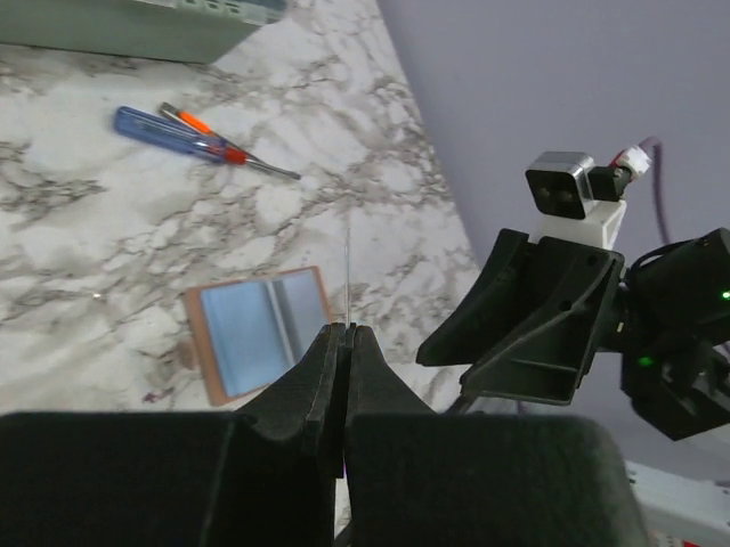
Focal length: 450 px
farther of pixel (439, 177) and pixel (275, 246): pixel (439, 177)
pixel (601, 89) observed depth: 0.63 metres
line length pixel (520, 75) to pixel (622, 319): 0.50 metres
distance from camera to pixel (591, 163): 0.29 metres
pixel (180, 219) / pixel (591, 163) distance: 0.33 metres
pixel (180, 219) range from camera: 0.40 metres
